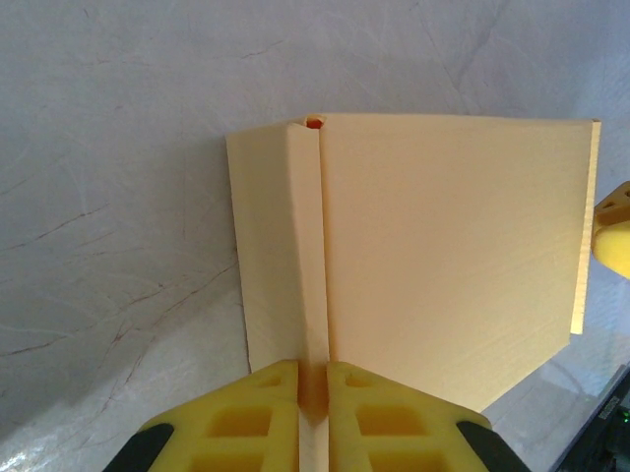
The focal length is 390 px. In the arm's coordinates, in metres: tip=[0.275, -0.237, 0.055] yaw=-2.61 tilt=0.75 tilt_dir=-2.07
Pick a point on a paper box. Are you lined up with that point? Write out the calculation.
Paper box: at (443, 256)
Going straight down, the gripper lands at: (252, 348)
Offset right in the image: about 0.046 m
Offset up in the image: about 0.026 m
Image right, in the arm's axes = (cos(yaw), sin(yaw)) = (cos(-2.61), sin(-2.61)) = (-0.862, -0.507)
Image up, in the arm's axes = (-sin(yaw), cos(yaw)) = (0.507, -0.862)
Move = offset right * image right + offset up * image up = 0.046 * (-0.862, -0.507) + 0.026 * (0.507, -0.862) = (-0.026, -0.046) m
Goal = tip + move = (0.275, -0.237) + (-0.026, -0.046) = (0.249, -0.283) m
Distance to move = sqrt((-0.026)^2 + (-0.046)^2) = 0.053 m
Lined up (within 0.02 m)? 0.053 >= 0.02, so no
